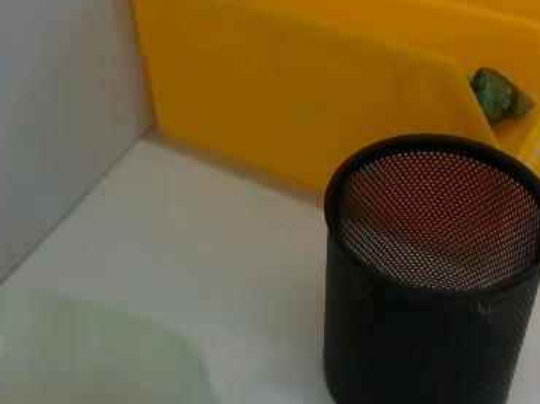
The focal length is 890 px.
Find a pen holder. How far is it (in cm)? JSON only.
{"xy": [442, 228], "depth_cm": 38.3}
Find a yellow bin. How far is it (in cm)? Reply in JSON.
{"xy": [275, 35], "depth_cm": 41.9}
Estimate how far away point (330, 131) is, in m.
0.443
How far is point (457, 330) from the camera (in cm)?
31.7
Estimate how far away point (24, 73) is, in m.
0.421
